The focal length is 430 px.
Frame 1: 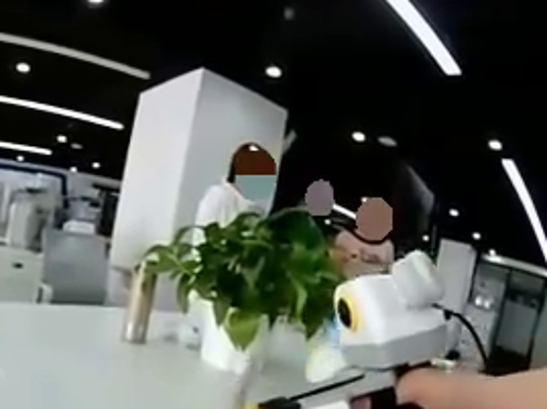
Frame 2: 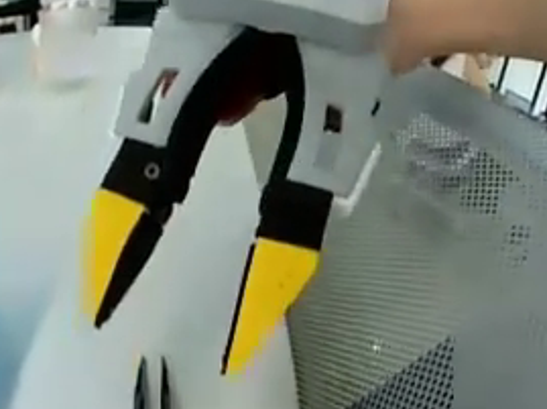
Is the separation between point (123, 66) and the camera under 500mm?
No.
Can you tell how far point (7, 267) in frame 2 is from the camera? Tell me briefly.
I'd estimate 217mm.
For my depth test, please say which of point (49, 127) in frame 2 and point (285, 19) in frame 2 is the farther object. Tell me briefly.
Point (49, 127) in frame 2, by depth.
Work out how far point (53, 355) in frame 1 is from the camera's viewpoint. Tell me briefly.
Around 624mm.
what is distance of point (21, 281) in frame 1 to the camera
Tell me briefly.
About 2273mm.
